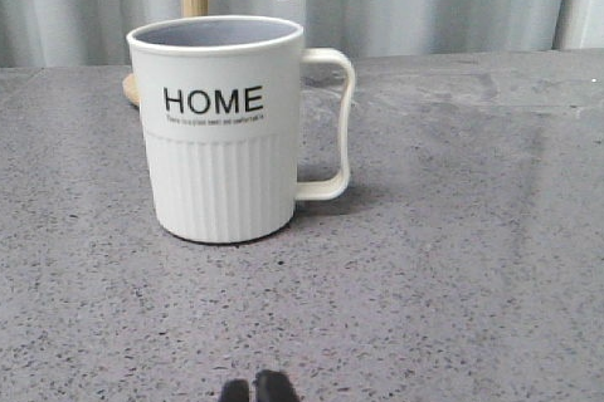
Prompt: I'd like to know the width of the cup at (225, 131).
Response: Around 4.1 in, I'd say.

